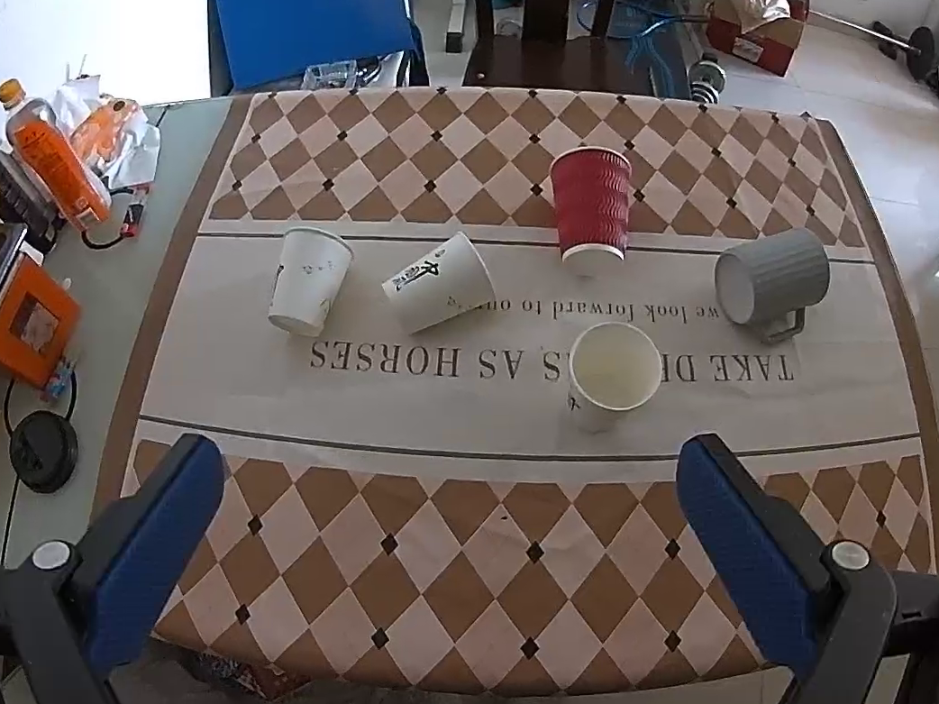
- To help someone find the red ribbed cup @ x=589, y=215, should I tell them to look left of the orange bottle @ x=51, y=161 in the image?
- no
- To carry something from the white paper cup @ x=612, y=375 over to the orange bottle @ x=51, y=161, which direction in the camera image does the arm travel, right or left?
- left
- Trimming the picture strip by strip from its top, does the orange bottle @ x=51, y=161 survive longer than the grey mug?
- no
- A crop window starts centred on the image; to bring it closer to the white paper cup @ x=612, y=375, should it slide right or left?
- right
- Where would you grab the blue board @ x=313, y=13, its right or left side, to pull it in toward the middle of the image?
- right
